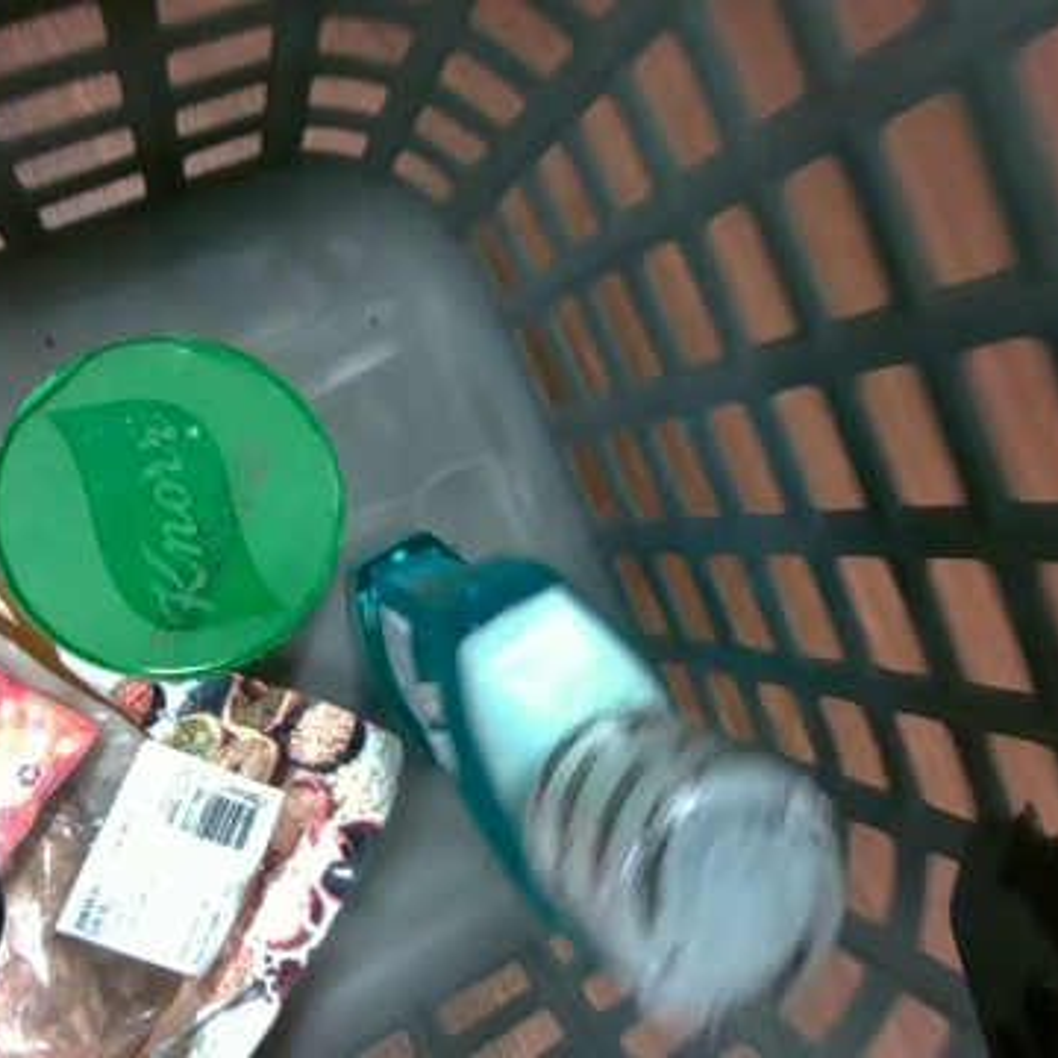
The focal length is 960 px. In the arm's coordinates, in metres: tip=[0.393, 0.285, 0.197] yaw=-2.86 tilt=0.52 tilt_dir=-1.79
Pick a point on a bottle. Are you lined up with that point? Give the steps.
Bottle: at (659, 827)
Going straight down, the gripper lands at: (308, 647)
Error right in the image ≈ 0.025 m
Error up in the image ≈ 0.000 m
Image right, in the arm's axes = (cos(yaw), sin(yaw)) = (cos(-2.86), sin(-2.86)) = (-0.961, -0.278)
Image up, in the arm's axes = (-sin(yaw), cos(yaw)) = (0.278, -0.961)
Move = error right · image right + error up · image up = 0.025 · (-0.961, -0.278) + 0.000 · (0.278, -0.961) = (-0.024, -0.007) m
Target = tip + move = (0.393, 0.285) + (-0.024, -0.007) = (0.369, 0.278) m
Distance to move = √((-0.024)² + (-0.007)²) = 0.025 m
Lined up (within 0.02 m)? 0.025 ≥ 0.02, so no
